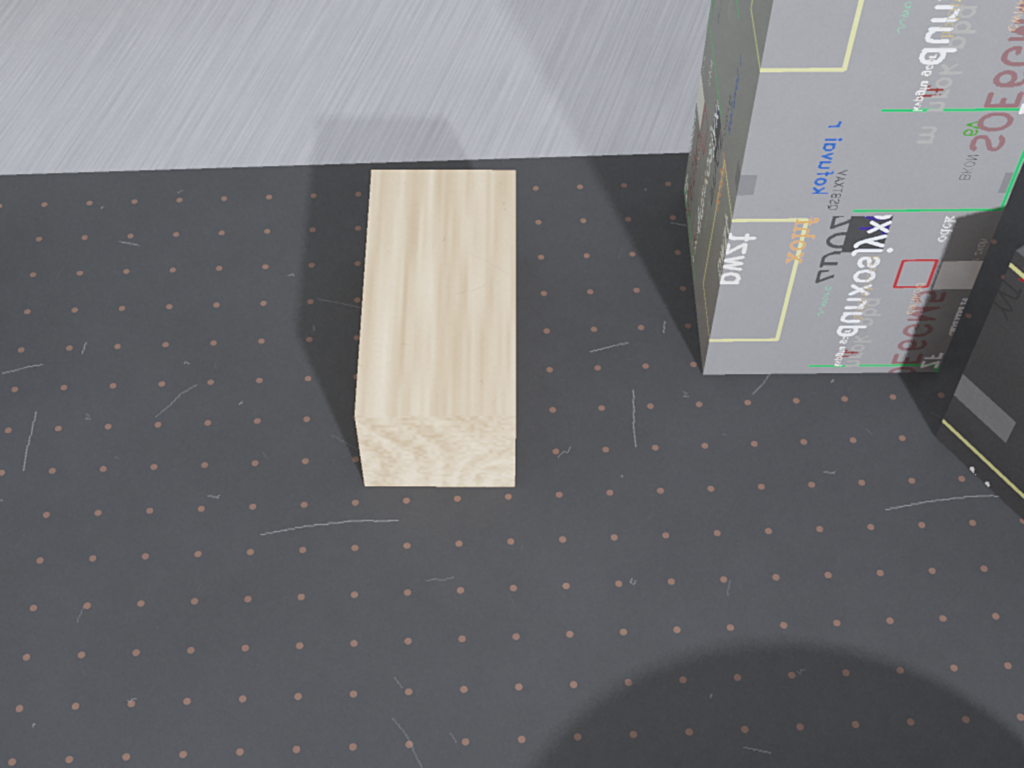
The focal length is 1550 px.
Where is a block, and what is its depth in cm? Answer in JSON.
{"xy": [438, 330], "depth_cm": 42.7}
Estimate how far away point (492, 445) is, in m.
0.424
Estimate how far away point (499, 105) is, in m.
0.527
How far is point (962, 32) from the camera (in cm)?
35.2
